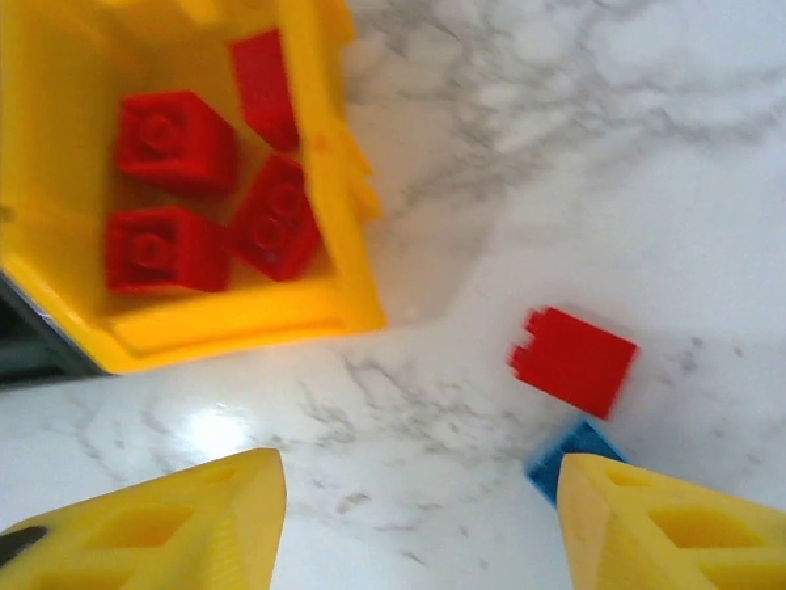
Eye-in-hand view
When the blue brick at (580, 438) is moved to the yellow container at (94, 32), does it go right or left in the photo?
left

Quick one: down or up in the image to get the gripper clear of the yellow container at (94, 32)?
down

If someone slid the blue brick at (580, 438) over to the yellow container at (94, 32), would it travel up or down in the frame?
up

